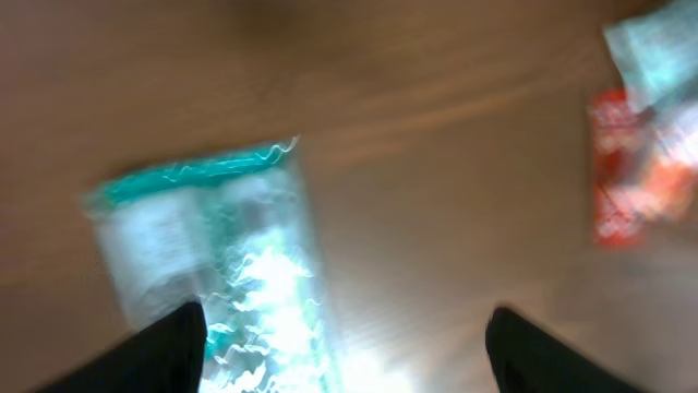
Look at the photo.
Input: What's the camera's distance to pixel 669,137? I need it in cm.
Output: It's 32.5 cm away.
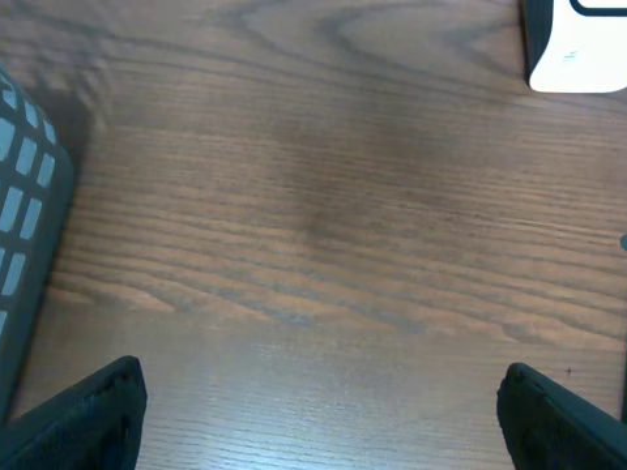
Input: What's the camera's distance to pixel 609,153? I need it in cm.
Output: It's 33.4 cm away.
